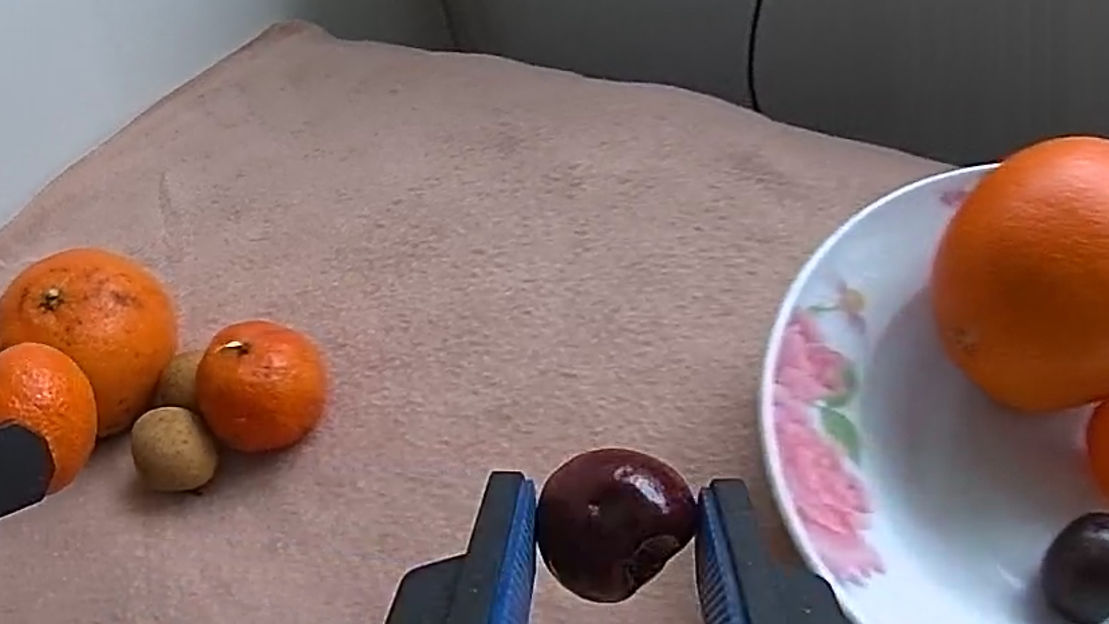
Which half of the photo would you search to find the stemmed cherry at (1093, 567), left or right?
Right.
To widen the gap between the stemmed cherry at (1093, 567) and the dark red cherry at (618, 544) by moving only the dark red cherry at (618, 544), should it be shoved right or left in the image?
Left.
